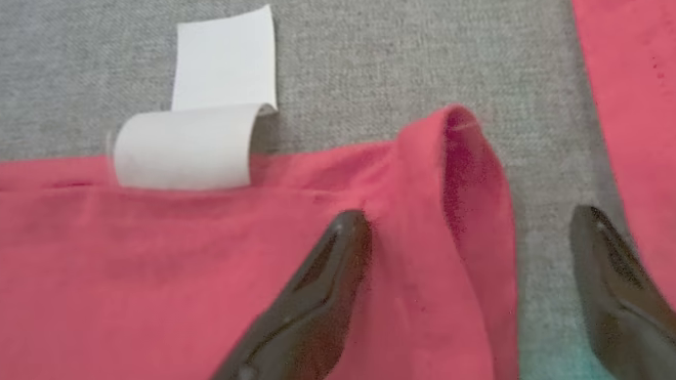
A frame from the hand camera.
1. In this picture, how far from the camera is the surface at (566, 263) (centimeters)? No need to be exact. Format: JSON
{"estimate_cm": 9}
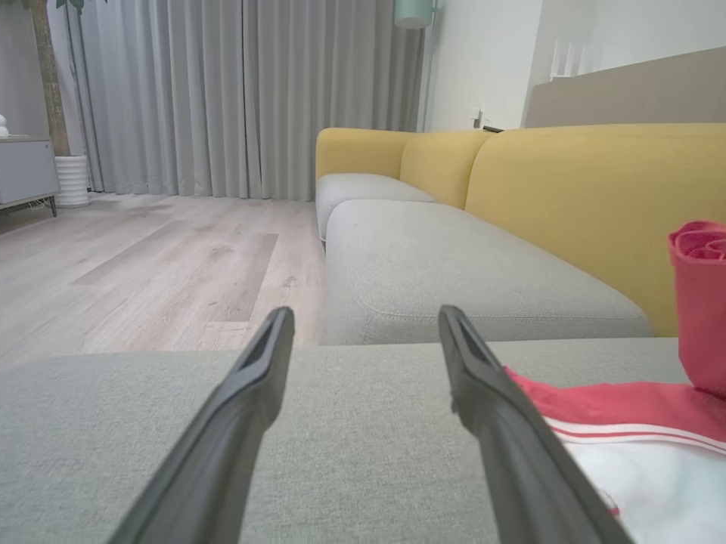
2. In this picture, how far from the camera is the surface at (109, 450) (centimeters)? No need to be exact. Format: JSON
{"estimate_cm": 24}
